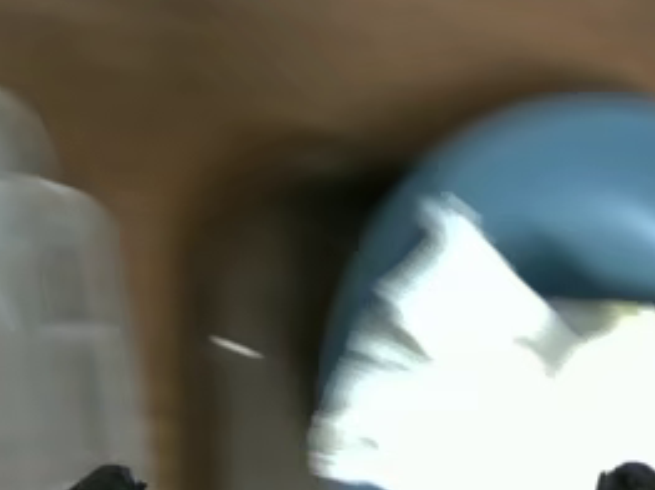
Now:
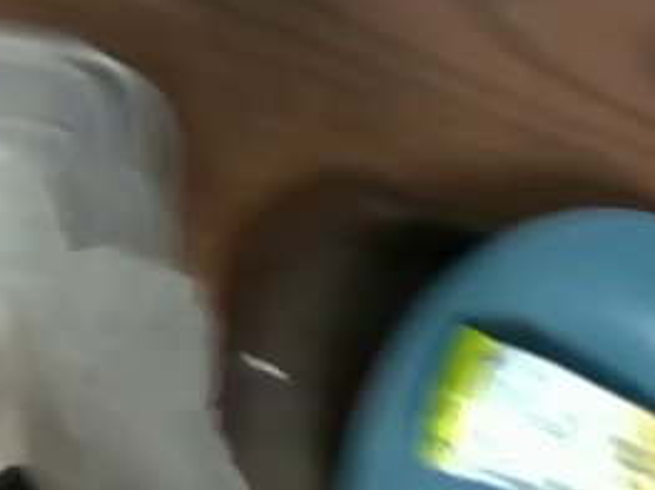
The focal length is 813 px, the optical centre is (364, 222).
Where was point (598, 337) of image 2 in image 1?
[571, 236]
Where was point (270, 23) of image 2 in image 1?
[161, 1]
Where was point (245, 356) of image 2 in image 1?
[214, 339]
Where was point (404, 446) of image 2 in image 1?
hidden
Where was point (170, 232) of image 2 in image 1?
[107, 236]
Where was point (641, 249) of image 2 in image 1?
[588, 137]
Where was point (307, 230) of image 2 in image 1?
[247, 200]
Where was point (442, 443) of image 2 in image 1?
hidden
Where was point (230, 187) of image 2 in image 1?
[158, 177]
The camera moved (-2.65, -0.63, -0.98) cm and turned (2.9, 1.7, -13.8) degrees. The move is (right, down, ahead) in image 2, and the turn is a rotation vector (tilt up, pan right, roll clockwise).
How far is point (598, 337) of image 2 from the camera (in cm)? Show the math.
Same point in image 1: (571, 236)
Lens distortion: small
Corrected for the turn = (571, 236) rotated by (-2.9, -1.7, 13.8) degrees = (532, 323)
Parallax in x = 532 - 598 = -66 px
Pixels from centre = 532 - 364 = 168 px
Depth = (focal length * move right - pixels from centre * move ahead) / parallax = (813 * (-2.65) - 168 * (-0.98)) / (-66) = (-2154.45 - (-164.64)) / (-66) = -1989.81 / (-66) = 30.1 cm
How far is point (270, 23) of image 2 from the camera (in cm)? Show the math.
Same point in image 1: (161, 1)
Lens distortion: small
Corrected for the turn = (161, 1) rotated by (-2.9, -1.7, 13.8) degrees = (192, -1)
Parallax in x = 192 - 270 = -78 px
Pixels from centre = 192 - 364 = -172 px
Depth = (focal length * move right - pixels from centre * move ahead) / parallax = (813 * (-2.65) - (-172) * (-0.98)) / (-78) = (-2154.45 - 168.56) / (-78) = -2323.01 / (-78) = 29.8 cm
